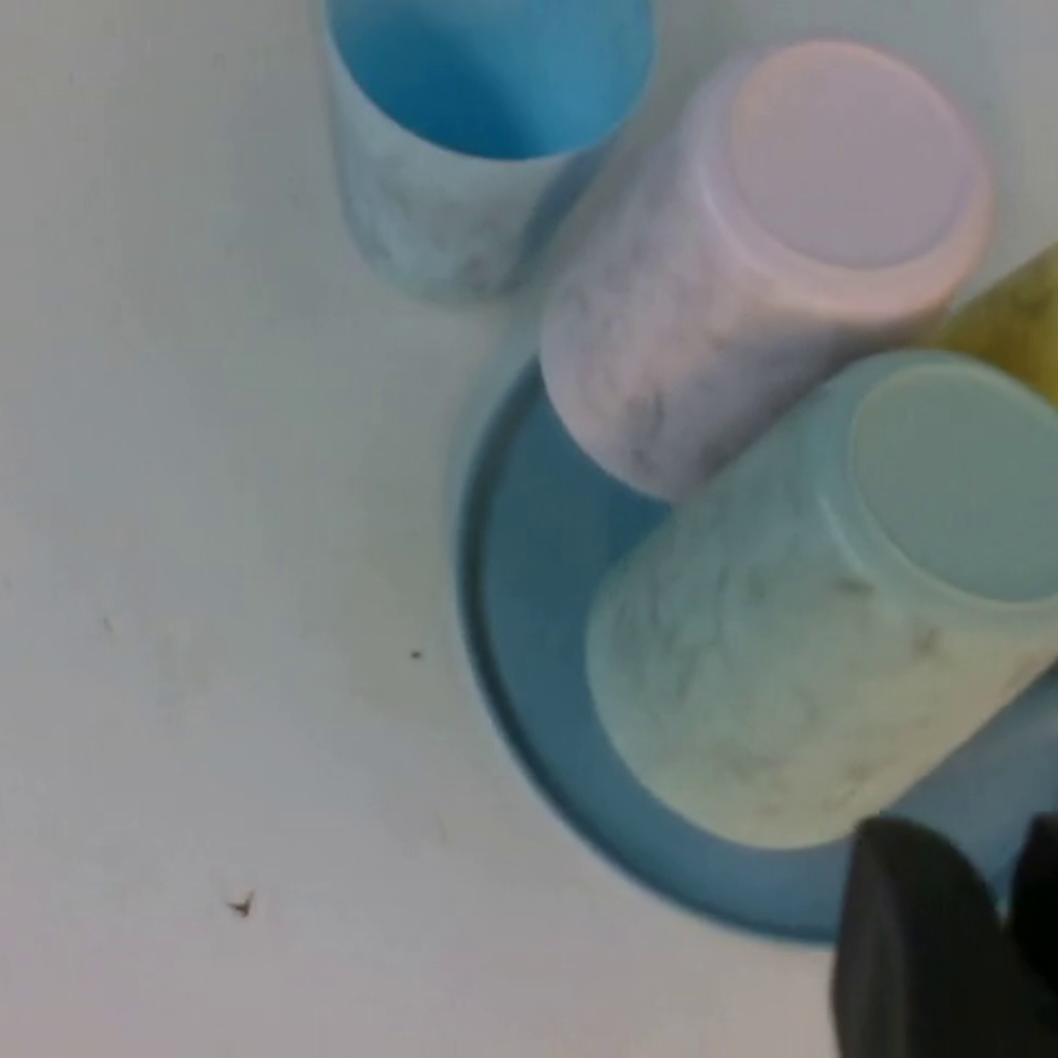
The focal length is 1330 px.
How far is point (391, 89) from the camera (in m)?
0.36
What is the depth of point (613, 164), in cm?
40.7
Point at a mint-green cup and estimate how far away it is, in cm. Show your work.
Pixel: (880, 574)
Opposite edges: (734, 463), (971, 736)
Size in pixels = √((971 - 734)² + (736 - 463)²) = 362 px
True size ≈ 6.4 cm
Depth = focal length × true size / size in pixels = 1330 × 6.4 / 362 = 23.5 cm
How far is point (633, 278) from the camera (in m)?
0.26
